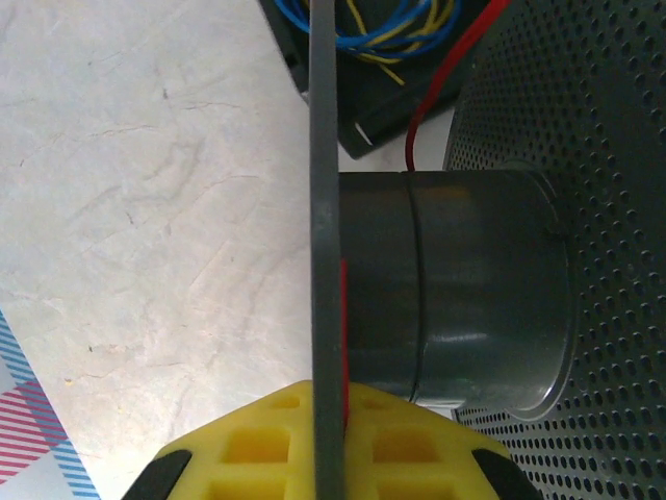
Estimate depth: the spot at pixel (419, 30). Reply in plain English.
The camera is 9.6 inches from the spot at pixel (419, 30).
Next, the distance between the spot at pixel (265, 186) and the spot at pixel (103, 218). Reply in plain English.
~6.7 inches
Depth estimate for the spot at pixel (176, 438), please. Reply in plain English.
I'd estimate 15.9 inches.
Depth comparison between the spot at pixel (265, 186) and the spot at pixel (24, 205): which is farther? Reply in plain English.
The spot at pixel (24, 205) sits farther back.
How much distance separates the camera from the spot at pixel (190, 391)? Reply in plain English.
Roughly 15.2 inches.
Depth-wise, the spot at pixel (103, 218) or the spot at pixel (594, 255): which comes first? Reply in plain English.
The spot at pixel (594, 255), by the look of it.
